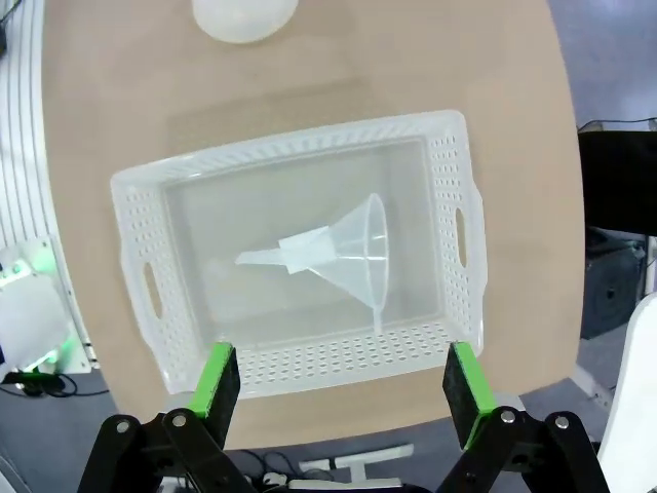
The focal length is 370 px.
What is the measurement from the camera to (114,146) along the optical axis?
32.5 cm

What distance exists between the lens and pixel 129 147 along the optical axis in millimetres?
327

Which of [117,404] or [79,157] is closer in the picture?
[79,157]

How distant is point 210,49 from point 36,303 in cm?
44.3

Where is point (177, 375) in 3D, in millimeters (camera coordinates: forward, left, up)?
(310, 143, -114)

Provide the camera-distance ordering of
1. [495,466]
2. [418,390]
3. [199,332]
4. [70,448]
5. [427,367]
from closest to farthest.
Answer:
[495,466], [427,367], [199,332], [418,390], [70,448]

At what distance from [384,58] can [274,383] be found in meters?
0.318

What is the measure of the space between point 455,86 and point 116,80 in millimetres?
346

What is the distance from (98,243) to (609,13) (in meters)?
1.987

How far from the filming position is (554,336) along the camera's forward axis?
39.2 centimetres

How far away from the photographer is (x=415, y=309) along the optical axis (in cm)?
37.4

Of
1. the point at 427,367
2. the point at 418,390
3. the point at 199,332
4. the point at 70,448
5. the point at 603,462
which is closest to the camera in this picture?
the point at 427,367

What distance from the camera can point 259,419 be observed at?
15.52 inches

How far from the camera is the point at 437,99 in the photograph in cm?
33.2

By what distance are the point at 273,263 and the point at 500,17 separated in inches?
13.98

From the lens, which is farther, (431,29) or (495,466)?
(431,29)

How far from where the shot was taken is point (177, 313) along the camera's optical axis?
0.340 meters

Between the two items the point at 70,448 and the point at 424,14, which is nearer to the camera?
the point at 424,14

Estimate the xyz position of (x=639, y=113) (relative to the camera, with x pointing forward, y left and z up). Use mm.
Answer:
(1194, -1413, 637)

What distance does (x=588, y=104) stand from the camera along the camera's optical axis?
1173 millimetres

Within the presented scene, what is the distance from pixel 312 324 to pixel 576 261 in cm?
31.4

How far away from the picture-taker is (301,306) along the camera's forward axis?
367mm

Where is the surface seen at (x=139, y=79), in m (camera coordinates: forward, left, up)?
(0.313, 0.195, 0.174)
